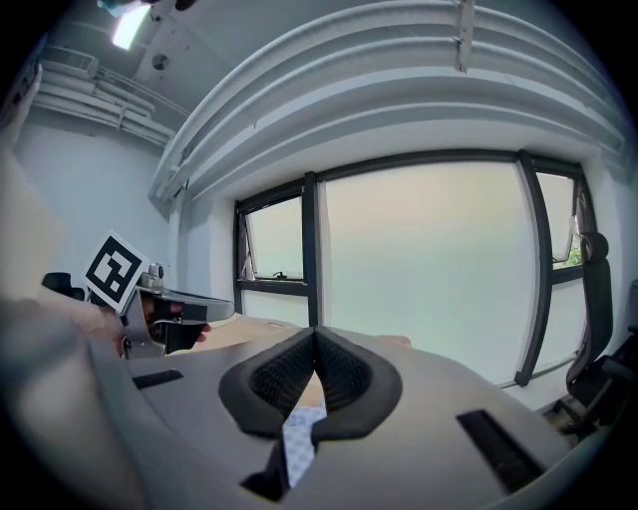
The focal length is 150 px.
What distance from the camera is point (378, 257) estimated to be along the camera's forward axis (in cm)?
96.7

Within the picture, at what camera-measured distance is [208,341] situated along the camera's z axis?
0.560 meters

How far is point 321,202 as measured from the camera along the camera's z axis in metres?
1.158

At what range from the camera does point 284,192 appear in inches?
49.44

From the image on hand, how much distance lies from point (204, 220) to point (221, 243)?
0.329 m

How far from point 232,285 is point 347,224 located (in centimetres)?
128.3

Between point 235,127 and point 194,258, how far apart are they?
4.546 feet

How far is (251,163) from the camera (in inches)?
42.56

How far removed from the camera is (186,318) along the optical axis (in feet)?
0.456

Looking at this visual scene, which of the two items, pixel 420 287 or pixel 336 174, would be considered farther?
pixel 336 174

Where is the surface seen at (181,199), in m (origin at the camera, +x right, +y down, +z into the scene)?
(-1.647, -0.643, 1.450)

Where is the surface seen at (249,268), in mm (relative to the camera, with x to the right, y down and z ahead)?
(-730, 187, 1596)

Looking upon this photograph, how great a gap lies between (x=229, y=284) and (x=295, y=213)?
98.2cm

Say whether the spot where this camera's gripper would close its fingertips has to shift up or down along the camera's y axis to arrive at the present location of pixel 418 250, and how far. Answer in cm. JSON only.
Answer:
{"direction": "up", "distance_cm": 6.0}

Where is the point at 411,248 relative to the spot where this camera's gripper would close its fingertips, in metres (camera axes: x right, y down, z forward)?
(0.620, -0.073, 0.767)

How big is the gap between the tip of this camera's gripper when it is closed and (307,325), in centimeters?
116.5

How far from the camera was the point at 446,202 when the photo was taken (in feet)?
2.538

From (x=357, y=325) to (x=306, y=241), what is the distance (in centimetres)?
71.1

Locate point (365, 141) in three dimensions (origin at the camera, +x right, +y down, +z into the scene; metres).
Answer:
(0.302, -0.665, 0.772)

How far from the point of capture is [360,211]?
1035mm

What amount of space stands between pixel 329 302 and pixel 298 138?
119.4 cm

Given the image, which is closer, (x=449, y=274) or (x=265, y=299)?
(x=449, y=274)

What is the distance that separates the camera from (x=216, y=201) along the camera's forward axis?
1335 millimetres

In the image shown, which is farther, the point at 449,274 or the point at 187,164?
the point at 187,164

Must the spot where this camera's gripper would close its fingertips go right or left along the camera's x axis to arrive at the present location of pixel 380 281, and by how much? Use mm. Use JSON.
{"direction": "right", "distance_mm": 440}
